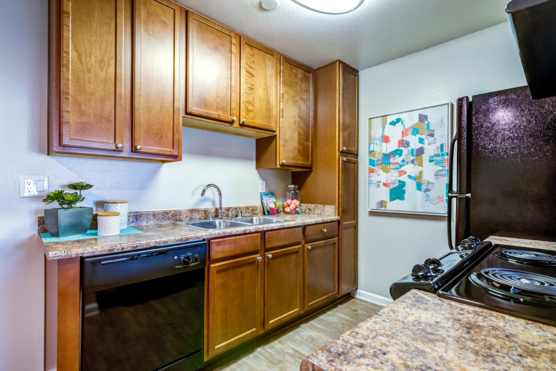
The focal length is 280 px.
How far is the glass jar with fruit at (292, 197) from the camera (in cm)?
294.1
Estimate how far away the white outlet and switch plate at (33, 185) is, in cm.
158.2
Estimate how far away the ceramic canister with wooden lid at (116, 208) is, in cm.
171.3
